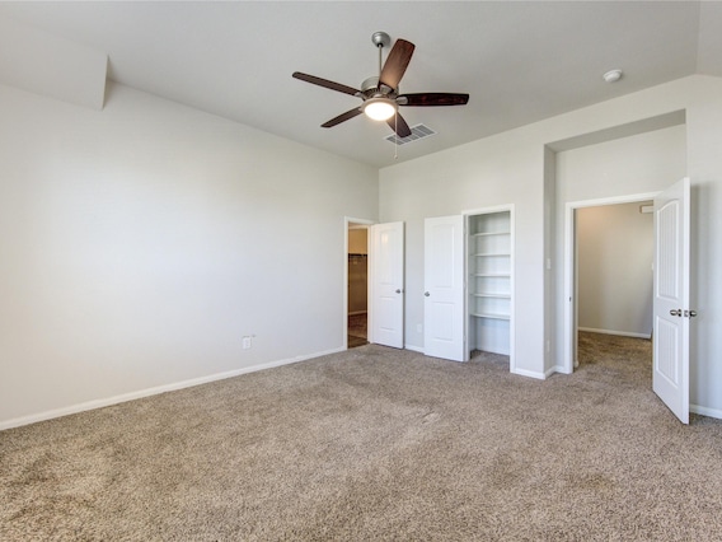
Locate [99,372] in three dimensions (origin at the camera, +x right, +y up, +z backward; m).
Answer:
(-2.41, -0.94, -3.30)

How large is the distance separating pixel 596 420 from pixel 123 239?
459cm

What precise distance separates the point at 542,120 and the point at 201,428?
4.70 meters

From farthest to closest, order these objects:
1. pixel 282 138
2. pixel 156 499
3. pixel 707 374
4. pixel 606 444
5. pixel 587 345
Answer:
pixel 587 345, pixel 282 138, pixel 707 374, pixel 606 444, pixel 156 499

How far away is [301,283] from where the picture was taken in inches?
190

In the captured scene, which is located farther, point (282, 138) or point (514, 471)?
point (282, 138)

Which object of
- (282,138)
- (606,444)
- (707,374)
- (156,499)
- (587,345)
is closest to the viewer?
(156,499)

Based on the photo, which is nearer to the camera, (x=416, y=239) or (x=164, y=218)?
(x=164, y=218)

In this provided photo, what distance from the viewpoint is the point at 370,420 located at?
2.91 m

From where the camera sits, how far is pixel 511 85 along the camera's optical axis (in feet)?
10.4

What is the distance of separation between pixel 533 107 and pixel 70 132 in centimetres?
447

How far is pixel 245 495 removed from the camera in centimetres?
198

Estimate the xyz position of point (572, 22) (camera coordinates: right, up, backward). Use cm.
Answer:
(150, 175, -233)

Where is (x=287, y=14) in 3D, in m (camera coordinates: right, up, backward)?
(-0.50, 1.77, -2.39)

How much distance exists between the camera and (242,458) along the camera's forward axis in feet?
7.78

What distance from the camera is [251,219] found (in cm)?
432

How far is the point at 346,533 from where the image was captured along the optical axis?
167 centimetres

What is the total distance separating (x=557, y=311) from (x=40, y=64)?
18.4 feet

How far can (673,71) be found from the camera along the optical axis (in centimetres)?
285

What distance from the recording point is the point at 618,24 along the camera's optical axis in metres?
2.34

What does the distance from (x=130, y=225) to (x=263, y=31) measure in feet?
7.22

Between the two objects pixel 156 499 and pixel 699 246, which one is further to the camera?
pixel 699 246

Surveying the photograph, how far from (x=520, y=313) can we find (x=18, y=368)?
4936 mm
